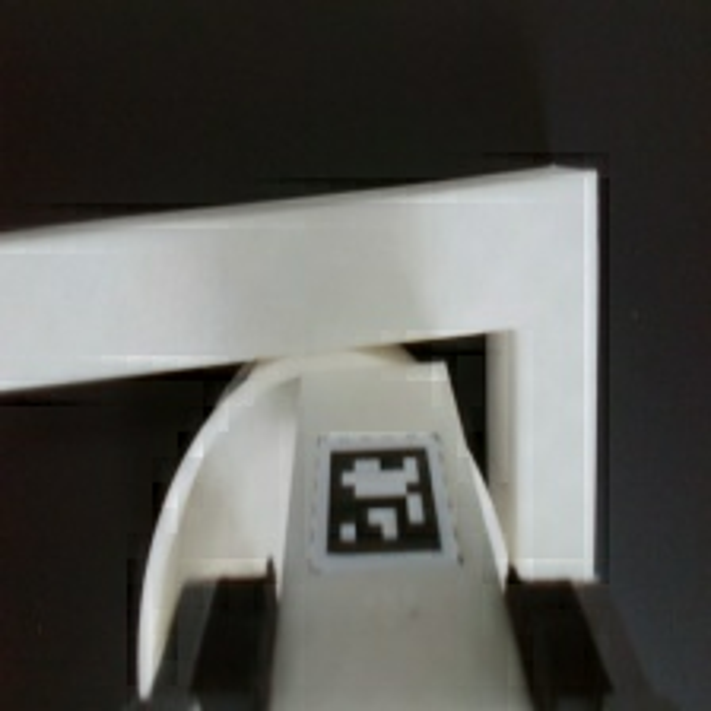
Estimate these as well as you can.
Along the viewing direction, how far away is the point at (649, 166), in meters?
0.152
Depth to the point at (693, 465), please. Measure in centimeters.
16.4
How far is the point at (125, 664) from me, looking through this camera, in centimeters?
16.9
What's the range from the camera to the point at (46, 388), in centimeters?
15.8
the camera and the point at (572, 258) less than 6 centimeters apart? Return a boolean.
false
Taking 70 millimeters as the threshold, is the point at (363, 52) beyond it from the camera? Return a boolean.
true
